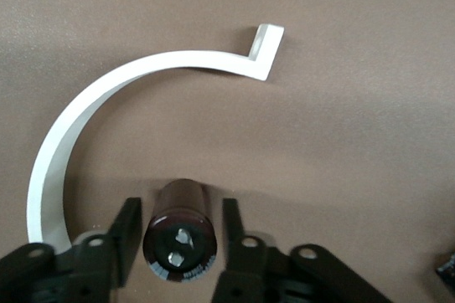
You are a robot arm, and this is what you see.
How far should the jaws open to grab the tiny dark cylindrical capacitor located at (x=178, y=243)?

2.6 centimeters

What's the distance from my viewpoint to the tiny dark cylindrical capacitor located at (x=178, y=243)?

12.7 centimeters

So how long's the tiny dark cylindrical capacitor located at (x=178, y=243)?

4.8 centimeters

